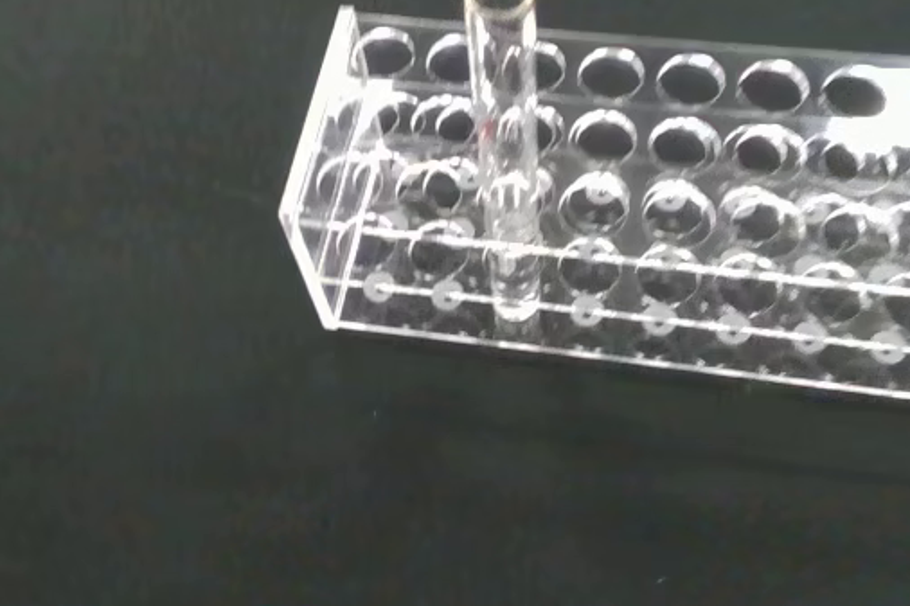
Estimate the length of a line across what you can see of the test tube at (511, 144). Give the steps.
Real size ≈ 1.6 cm
Opposite edges: (479, 146), (536, 144)
Apparent size = √((536 - 479)² + (146 - 144)²) = 57 px
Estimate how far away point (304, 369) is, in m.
0.37
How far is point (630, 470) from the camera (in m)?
0.34
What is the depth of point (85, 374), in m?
0.38
